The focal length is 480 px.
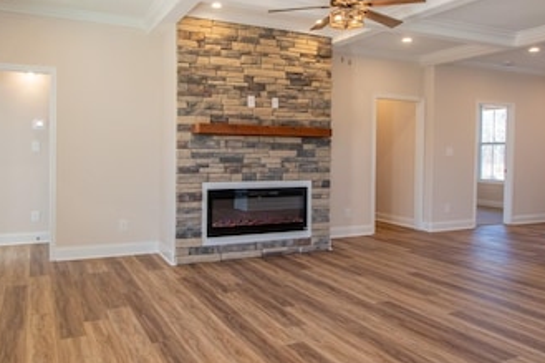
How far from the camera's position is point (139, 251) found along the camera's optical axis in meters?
5.93

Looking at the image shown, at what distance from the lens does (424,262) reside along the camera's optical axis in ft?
18.0

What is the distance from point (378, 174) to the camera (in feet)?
28.6

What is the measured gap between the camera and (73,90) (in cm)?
553

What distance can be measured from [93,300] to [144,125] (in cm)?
242

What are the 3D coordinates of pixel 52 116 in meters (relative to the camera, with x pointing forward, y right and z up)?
(5.43, -2.44, 0.73)

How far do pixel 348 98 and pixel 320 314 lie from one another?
4041 mm

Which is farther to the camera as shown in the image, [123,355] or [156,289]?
[156,289]

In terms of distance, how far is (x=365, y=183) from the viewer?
286 inches

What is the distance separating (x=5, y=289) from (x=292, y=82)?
12.2ft

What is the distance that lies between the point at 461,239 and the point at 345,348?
4449 millimetres

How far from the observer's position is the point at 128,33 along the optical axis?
5740 millimetres

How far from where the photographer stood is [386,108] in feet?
27.7

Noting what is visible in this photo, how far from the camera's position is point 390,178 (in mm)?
8420

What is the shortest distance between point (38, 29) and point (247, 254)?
344 cm

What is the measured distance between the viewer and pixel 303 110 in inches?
237

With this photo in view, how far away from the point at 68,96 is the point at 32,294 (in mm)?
2276

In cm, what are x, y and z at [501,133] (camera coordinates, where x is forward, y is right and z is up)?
(970, 475, 101)

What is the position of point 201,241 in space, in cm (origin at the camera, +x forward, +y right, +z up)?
(550, -80, -67)

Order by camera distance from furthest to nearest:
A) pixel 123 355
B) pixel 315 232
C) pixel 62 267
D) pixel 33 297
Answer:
pixel 315 232
pixel 62 267
pixel 33 297
pixel 123 355

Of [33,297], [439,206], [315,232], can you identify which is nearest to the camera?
[33,297]

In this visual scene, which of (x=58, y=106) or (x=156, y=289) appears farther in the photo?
(x=58, y=106)

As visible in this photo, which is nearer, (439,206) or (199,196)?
(199,196)
